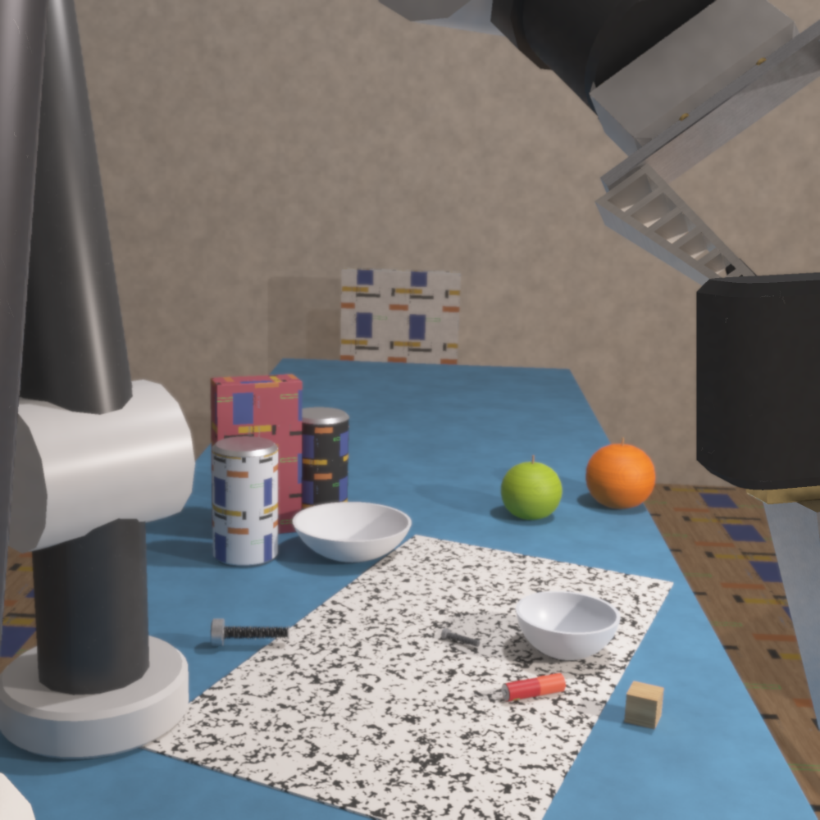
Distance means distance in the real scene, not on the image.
The estimated distance from the point at <599, 470> to the point at <653, 544> is 12.8 cm.
The can at <324, 456> sits 119.6 cm from the camera.
The cube at <644, 704> and the can at <324, 456> are 51.1 cm apart.
